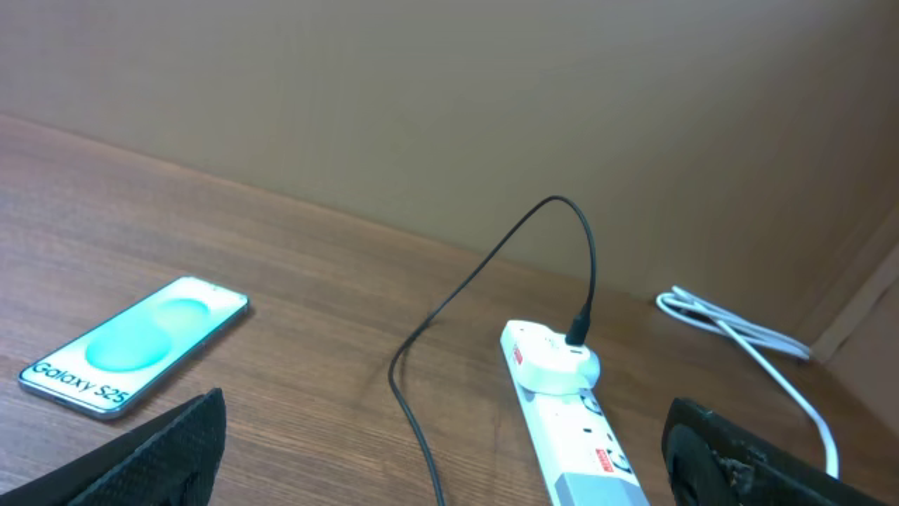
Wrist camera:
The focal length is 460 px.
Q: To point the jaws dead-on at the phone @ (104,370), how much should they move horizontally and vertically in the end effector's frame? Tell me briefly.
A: Move the gripper 22.3 centimeters left and 12.1 centimeters down.
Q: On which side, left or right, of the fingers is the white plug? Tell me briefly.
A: Should be right.
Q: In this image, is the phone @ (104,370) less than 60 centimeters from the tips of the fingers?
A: yes
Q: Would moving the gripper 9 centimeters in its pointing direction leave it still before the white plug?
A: yes
